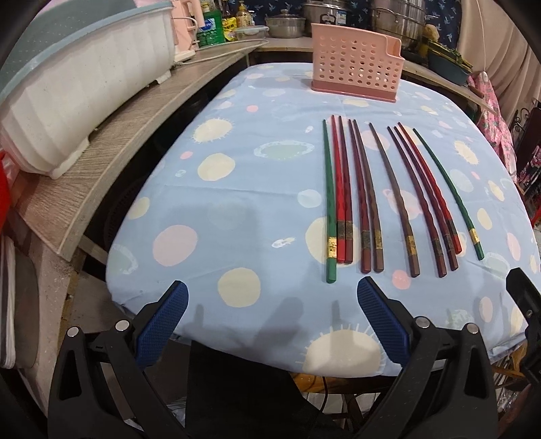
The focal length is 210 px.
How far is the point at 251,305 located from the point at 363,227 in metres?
0.121

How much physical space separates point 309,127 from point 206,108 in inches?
8.00

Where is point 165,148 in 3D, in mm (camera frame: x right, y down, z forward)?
(-327, -219, 558)

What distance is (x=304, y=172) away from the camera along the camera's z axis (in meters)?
0.226

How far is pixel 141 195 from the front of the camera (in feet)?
0.753

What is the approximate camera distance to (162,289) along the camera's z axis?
0.161m

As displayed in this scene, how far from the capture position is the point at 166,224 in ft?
0.658

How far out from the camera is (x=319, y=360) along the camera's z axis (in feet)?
0.413

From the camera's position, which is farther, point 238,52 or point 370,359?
point 238,52

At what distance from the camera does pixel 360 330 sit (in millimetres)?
133

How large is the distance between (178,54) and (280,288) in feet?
2.184

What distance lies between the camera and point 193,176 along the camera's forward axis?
0.236m

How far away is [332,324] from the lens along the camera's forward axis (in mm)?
138

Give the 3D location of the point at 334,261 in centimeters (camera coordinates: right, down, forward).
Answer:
(5.2, 3.5, 16.3)

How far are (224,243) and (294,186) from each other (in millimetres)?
93

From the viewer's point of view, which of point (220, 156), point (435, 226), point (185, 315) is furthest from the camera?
point (220, 156)

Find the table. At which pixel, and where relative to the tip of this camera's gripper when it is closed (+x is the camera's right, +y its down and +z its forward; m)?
(236,209), offset (-0.034, -0.044, 0.073)

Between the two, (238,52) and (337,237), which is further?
(238,52)
